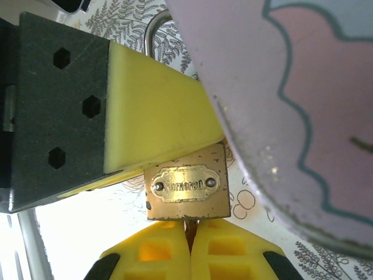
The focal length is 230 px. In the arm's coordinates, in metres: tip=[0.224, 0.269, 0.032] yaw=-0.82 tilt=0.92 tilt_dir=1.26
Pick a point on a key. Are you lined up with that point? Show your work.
Key: at (188, 224)
Where the gripper would land, going straight down: (191, 226)
Gap right in the picture ≈ 0.006 m
Gap up in the picture ≈ 0.001 m
Picture right, in the arm's axes = (cos(yaw), sin(yaw)) = (cos(-0.82), sin(-0.82)) = (0.682, -0.731)
Picture up, in the arm's axes = (-sin(yaw), cos(yaw)) = (0.731, 0.682)
Move = gap right × picture right + gap up × picture up = 0.006 × (0.682, -0.731) + 0.001 × (0.731, 0.682) = (0.005, -0.004) m
Target = tip + move = (0.224, 0.269) + (0.005, -0.004) = (0.229, 0.265) m
Length of the move = √(0.005² + (-0.004)²) = 0.006 m
Lined up (within 0.02 m)? 0.006 < 0.02, so yes
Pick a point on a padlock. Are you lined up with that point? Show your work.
Padlock: at (187, 188)
Where the gripper would land, going straight down: (191, 226)
Gap right in the picture ≈ 0.011 m
Gap up in the picture ≈ 0.013 m
Picture right, in the arm's axes = (cos(yaw), sin(yaw)) = (cos(-0.82), sin(-0.82)) = (0.682, -0.731)
Picture up, in the arm's axes = (-sin(yaw), cos(yaw)) = (0.731, 0.682)
Move = gap right × picture right + gap up × picture up = 0.011 × (0.682, -0.731) + 0.013 × (0.731, 0.682) = (0.017, 0.001) m
Target = tip + move = (0.224, 0.269) + (0.017, 0.001) = (0.241, 0.270) m
Length of the move = √(0.017² + 0.001²) = 0.017 m
Lined up (within 0.02 m)? 0.017 < 0.02, so yes
